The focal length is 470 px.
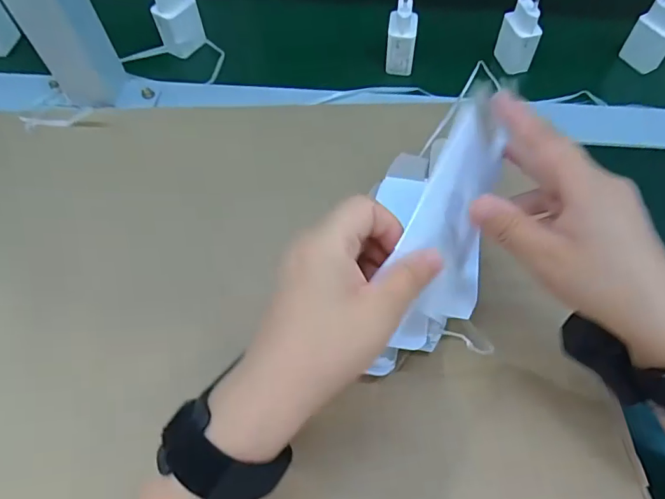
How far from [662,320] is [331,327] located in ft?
0.507

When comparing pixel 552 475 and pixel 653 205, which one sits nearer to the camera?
pixel 552 475

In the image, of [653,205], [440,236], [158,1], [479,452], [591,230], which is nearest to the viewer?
[591,230]

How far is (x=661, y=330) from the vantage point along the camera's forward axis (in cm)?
20.6

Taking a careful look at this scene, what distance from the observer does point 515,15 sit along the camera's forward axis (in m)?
0.466

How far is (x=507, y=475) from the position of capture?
0.949ft

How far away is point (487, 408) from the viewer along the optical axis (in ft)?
1.022

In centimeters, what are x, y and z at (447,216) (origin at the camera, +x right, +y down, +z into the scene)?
(6.6, -1.8, 26.4)

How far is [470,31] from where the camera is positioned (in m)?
0.842

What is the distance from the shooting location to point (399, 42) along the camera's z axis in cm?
47.1

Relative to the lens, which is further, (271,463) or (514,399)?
(514,399)

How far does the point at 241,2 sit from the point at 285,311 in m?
0.744

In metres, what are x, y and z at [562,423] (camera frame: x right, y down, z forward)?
(0.156, 0.118, 0.297)

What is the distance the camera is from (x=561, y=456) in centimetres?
28.7

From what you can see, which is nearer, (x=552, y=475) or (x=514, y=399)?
(x=552, y=475)

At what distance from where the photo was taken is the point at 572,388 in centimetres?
30.7

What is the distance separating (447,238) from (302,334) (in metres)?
0.110

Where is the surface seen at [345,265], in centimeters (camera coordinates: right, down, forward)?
(0.7, 0.8, 21.8)

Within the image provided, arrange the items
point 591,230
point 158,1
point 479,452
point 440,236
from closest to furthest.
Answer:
point 591,230
point 440,236
point 479,452
point 158,1

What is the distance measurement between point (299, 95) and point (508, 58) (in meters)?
0.223

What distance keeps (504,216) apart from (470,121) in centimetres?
5.7

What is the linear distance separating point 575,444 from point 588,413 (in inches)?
0.92

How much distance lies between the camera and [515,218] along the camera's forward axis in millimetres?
233
